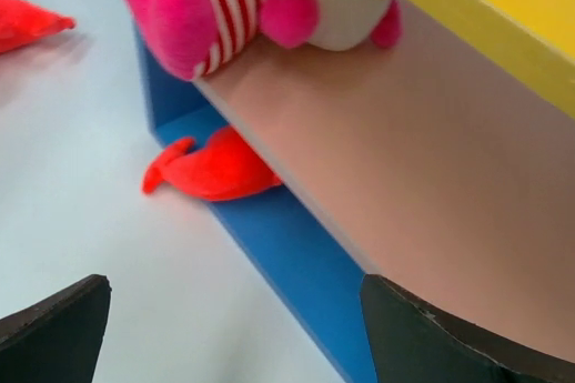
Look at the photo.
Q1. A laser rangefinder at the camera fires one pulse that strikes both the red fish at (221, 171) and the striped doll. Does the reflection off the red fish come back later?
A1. yes

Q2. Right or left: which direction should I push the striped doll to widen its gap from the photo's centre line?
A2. left

